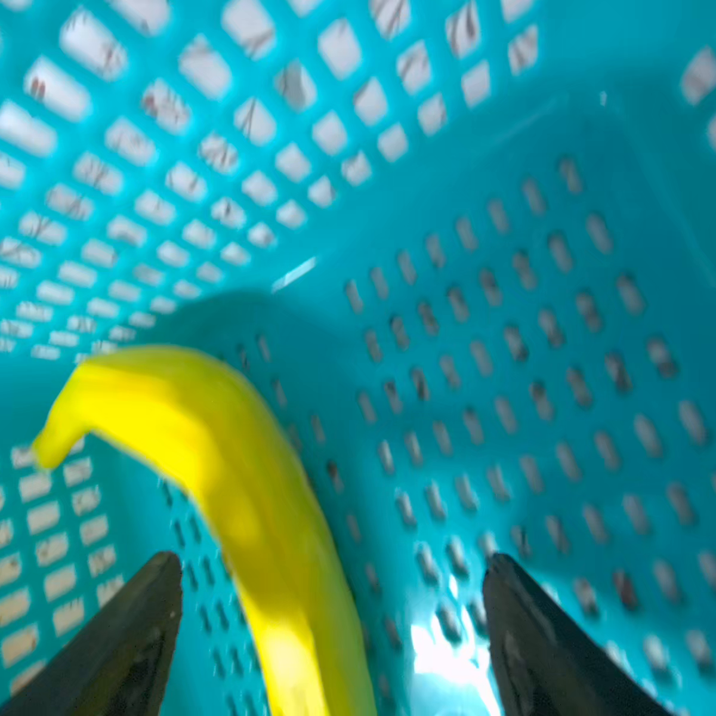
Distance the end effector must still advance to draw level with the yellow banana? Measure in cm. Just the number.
2.5
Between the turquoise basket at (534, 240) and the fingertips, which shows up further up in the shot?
the turquoise basket at (534, 240)
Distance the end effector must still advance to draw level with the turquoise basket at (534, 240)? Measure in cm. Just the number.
3.9
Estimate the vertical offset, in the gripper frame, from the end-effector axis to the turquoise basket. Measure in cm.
up by 6.5
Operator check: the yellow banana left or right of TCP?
left
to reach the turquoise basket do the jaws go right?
yep
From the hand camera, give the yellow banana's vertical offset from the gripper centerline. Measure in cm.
up by 2.8
